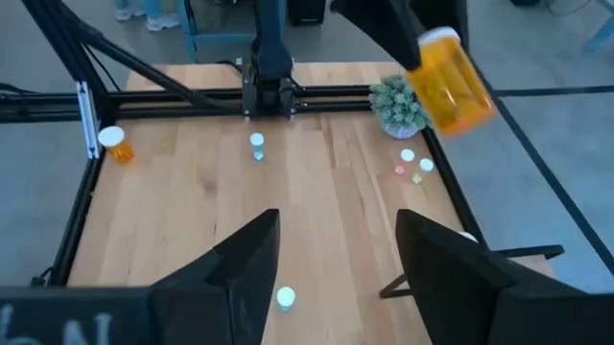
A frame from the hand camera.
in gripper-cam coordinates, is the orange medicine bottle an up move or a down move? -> up
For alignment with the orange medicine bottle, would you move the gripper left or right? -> right
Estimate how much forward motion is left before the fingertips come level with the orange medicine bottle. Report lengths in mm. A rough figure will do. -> 124 millimetres
